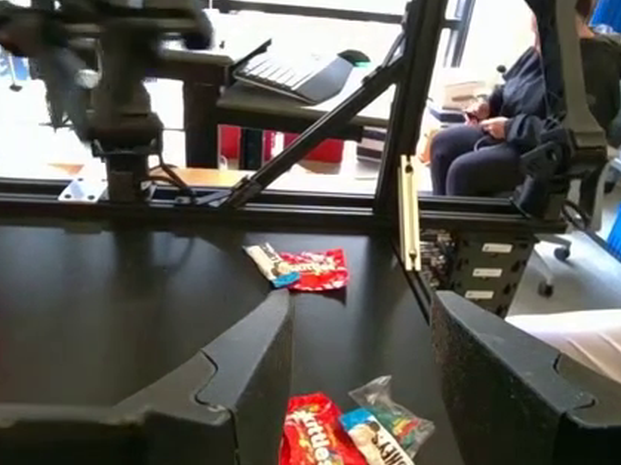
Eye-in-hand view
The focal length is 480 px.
Along the viewing direction, how far away is the spot at pixel (307,182)?
Options: 47 inches | 30 inches
Answer: 30 inches
how far away is the spot at pixel (143,224) from the camera in this shot
Options: 8 inches | 43 inches | 14 inches | 24 inches
Answer: 24 inches
How far does the spot at pixel (65,402) lie from the point of view of this shot?
Options: 32 inches | 15 inches | 69 inches | 7 inches
Answer: 15 inches
Who's closer to the camera, the spot at pixel (349,267) or the spot at pixel (603,430)?
Options: the spot at pixel (603,430) | the spot at pixel (349,267)
Answer: the spot at pixel (603,430)
